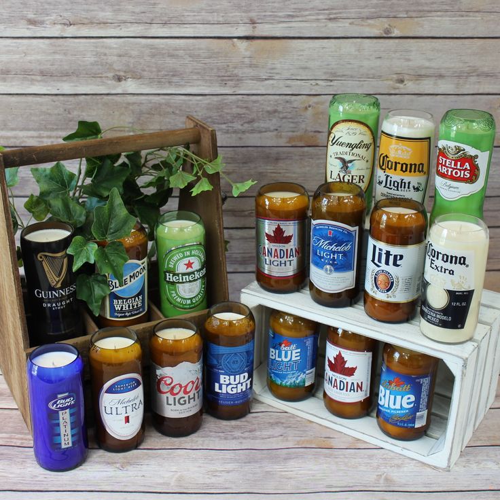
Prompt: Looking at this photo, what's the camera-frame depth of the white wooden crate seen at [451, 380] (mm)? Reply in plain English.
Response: Measured from the camera, the white wooden crate seen at [451, 380] is 1225 mm away.

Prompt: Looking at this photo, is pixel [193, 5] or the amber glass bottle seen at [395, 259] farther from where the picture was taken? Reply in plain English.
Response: Comparing pixel [193, 5] with the amber glass bottle seen at [395, 259], the object at greater depth is pixel [193, 5].

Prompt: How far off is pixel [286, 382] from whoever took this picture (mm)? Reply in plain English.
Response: The camera sees pixel [286, 382] at a depth of 1196 mm.

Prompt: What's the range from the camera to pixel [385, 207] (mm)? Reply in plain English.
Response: Pixel [385, 207] sits 1091 mm from the camera.

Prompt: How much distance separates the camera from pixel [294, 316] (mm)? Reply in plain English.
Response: The image puts pixel [294, 316] at a depth of 1174 mm.

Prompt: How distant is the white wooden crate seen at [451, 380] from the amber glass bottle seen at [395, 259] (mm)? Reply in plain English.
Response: As the crow flies, the amber glass bottle seen at [395, 259] to the white wooden crate seen at [451, 380] is 223 mm.

